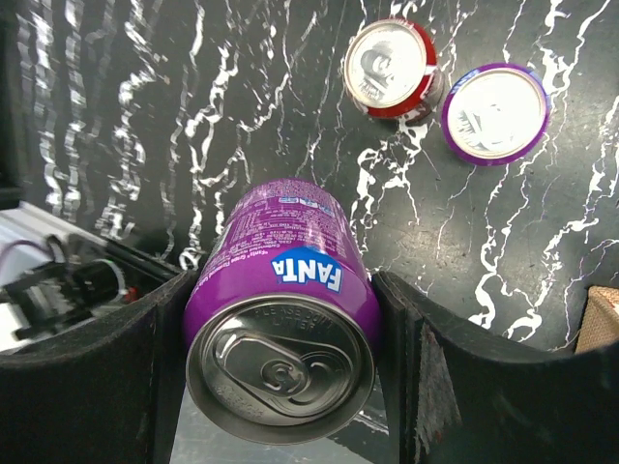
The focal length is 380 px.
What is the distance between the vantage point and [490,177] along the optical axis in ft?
1.128

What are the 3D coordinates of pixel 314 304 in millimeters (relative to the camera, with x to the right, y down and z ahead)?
(1, 18, 102)

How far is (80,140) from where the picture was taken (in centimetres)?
52.3

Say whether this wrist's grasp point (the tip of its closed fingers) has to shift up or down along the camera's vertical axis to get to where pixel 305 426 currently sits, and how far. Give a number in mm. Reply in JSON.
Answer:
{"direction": "down", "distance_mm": 43}

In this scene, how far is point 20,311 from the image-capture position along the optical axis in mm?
413

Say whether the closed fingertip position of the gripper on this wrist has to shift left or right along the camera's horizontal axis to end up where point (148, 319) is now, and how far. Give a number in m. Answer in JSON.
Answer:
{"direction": "left", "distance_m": 0.033}

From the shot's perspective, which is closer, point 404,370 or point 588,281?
point 404,370

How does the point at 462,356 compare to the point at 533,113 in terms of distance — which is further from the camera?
the point at 533,113

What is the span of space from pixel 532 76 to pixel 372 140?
167mm

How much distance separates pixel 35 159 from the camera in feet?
1.858

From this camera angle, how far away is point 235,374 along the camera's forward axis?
0.359ft

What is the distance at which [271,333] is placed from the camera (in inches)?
4.15

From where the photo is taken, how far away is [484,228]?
356 millimetres

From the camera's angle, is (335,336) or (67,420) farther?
(335,336)

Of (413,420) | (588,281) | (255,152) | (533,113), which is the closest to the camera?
(413,420)

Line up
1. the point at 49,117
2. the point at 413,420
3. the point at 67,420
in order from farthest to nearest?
the point at 49,117
the point at 413,420
the point at 67,420

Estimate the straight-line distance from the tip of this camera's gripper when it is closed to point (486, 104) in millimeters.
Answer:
174

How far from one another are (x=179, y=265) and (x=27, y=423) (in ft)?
1.549

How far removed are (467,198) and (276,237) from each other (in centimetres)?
28.5

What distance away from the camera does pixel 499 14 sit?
0.313m

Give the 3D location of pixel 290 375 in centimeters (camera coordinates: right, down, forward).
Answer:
(-0.6, 4.1, 11.0)

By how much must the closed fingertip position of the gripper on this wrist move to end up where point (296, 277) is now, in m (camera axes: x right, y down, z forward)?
(0.004, -0.005, -0.043)

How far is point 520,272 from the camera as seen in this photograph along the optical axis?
35.3cm

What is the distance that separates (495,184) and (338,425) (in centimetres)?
29.6

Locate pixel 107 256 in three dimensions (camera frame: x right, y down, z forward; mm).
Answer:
(-291, 30, 544)

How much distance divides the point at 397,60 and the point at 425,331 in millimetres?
211
